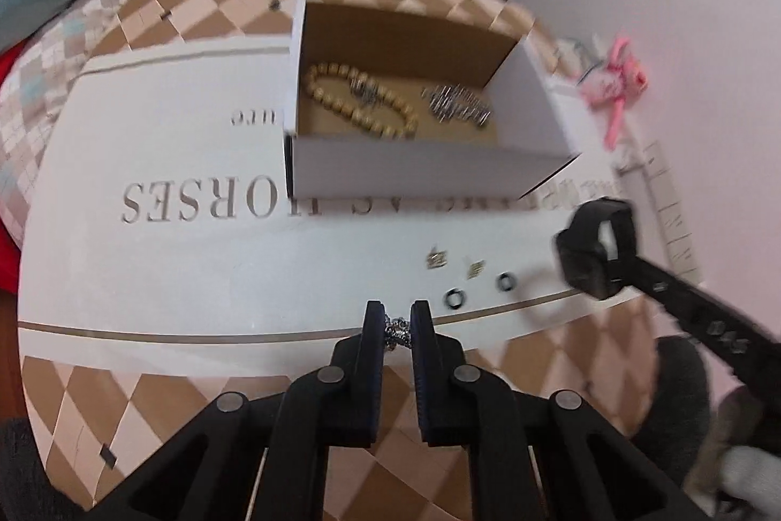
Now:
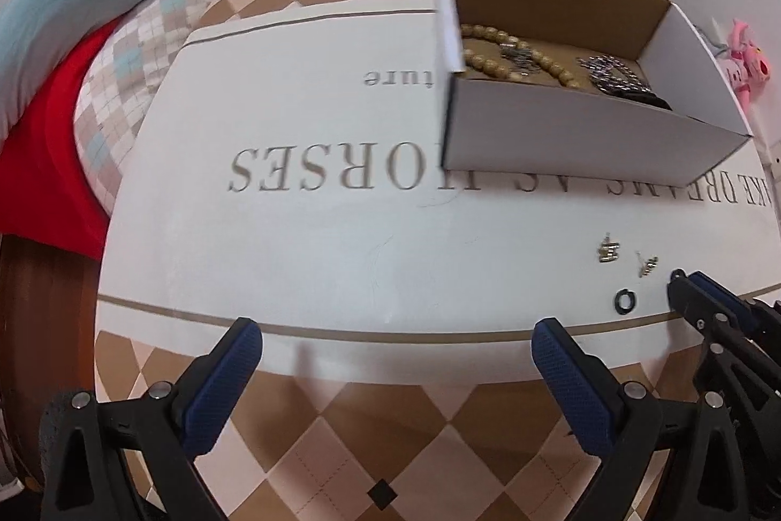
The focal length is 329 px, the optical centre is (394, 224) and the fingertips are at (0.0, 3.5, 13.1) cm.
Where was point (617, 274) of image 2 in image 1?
[446, 277]
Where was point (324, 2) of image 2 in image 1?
[203, 38]
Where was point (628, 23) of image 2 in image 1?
[475, 58]
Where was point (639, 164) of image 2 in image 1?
[466, 185]
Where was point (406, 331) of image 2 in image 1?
[266, 333]
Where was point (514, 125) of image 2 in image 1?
[340, 166]
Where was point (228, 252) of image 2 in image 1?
[125, 277]
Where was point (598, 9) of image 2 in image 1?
[445, 48]
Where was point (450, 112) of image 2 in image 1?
[286, 159]
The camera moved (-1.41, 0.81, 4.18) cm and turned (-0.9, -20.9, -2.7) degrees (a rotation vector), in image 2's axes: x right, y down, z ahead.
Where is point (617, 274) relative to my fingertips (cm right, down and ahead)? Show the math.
In image 1: (446, 277)
Lens distortion: too large to triangulate
Depth by eye ≈ 14.7 cm
Right of the camera ≈ 12.1 cm
Down from the camera ≈ 2.7 cm
Offset = (right, down, depth) − fingertips = (12.1, 2.7, 14.7) − (0.0, 3.5, 13.1) = (12.1, -0.8, 1.6) cm
Between the fingers? no
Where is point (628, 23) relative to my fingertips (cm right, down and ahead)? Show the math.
In image 1: (475, 58)
Lens distortion: too large to triangulate
Depth by eye ≈ 16.2 cm
Right of the camera ≈ 17.2 cm
Down from the camera ≈ -14.8 cm
Offset = (right, down, depth) − fingertips = (17.2, -14.8, 16.2) − (0.0, 3.5, 13.1) = (17.2, -18.3, 3.1) cm
Between the fingers? no
